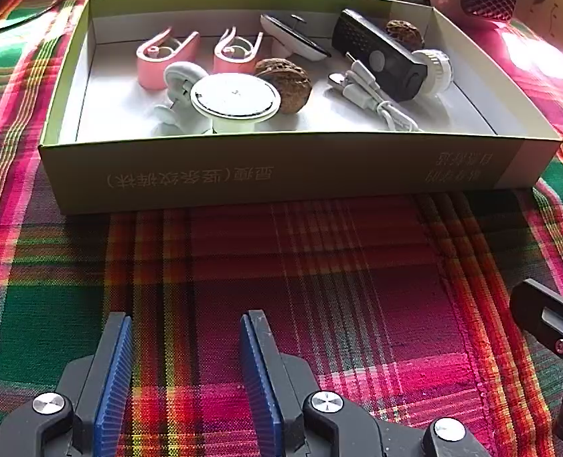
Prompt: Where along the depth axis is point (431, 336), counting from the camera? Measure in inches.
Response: 5.5 inches

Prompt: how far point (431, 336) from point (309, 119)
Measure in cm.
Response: 11.7 centimeters

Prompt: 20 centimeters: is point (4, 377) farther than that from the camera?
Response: no

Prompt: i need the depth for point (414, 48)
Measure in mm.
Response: 239 millimeters

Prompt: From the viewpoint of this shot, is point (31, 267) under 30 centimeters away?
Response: yes

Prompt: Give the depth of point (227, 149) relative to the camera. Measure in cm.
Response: 13.4 centimeters

